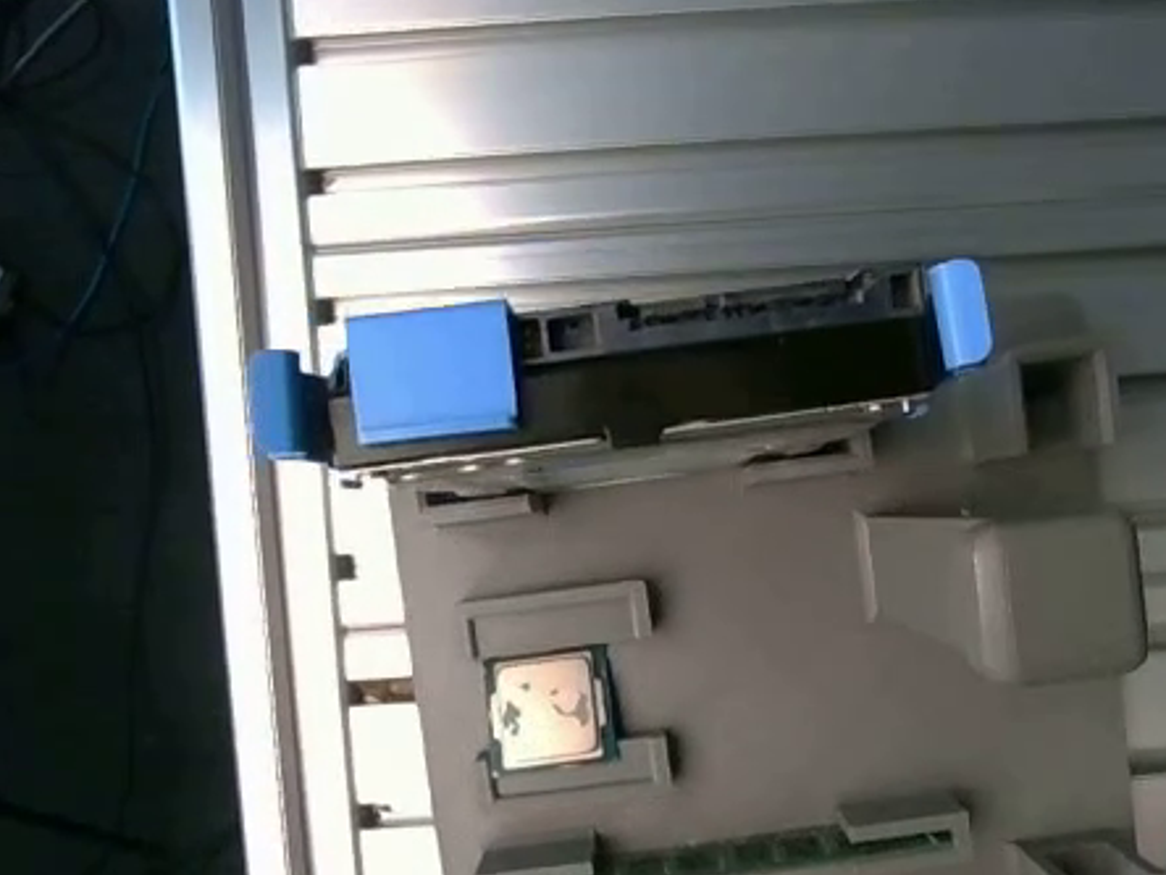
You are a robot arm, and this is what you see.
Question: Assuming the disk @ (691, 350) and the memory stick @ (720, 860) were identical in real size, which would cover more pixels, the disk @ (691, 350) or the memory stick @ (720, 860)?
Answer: the disk

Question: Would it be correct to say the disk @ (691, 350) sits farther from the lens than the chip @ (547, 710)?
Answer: no

